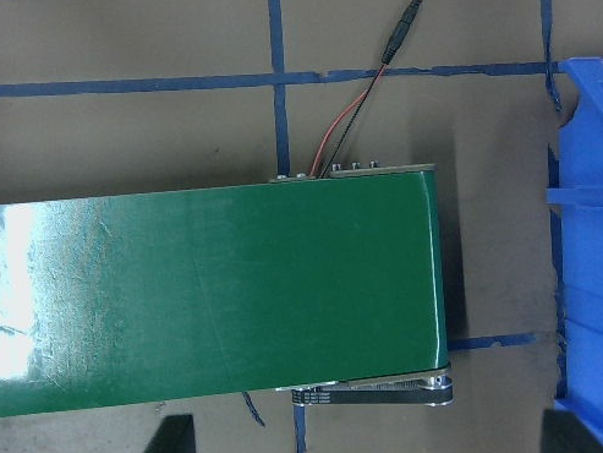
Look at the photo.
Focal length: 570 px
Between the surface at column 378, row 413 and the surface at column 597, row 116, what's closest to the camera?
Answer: The surface at column 597, row 116.
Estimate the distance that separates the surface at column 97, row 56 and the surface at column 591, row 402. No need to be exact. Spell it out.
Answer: Nineteen inches.
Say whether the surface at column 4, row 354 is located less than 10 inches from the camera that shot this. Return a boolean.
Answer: False
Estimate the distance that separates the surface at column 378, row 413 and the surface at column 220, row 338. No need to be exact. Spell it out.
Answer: Seven inches.
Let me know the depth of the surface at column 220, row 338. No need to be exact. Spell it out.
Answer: Sixteen inches.
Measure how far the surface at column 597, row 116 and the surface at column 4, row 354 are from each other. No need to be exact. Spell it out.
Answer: Eighteen inches.
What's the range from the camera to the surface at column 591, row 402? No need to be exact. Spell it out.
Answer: Eighteen inches.
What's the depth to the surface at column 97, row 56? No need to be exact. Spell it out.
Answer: Eighteen inches.
